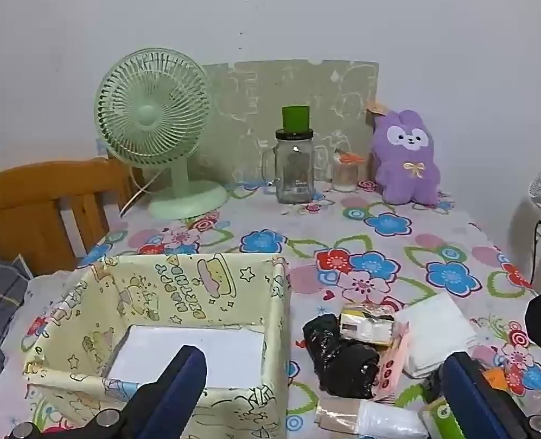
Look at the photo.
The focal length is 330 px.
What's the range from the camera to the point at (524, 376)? Around 234 millimetres.
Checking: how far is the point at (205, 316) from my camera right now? Around 325 millimetres.
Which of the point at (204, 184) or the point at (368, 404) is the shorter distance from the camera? The point at (368, 404).
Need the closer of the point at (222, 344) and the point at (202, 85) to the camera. The point at (222, 344).
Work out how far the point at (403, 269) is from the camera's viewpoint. Around 429 millimetres.
